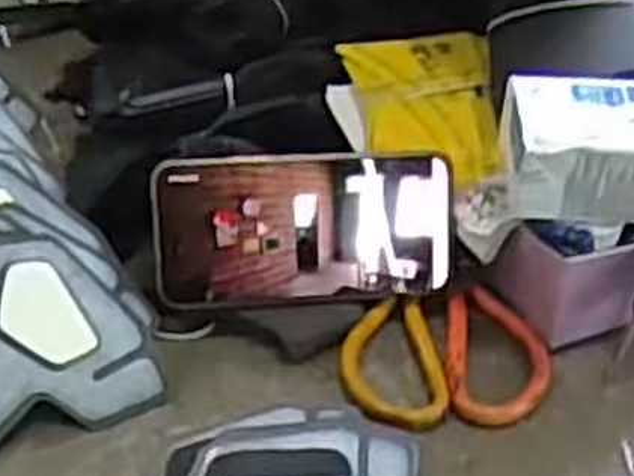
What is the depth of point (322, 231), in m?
0.577
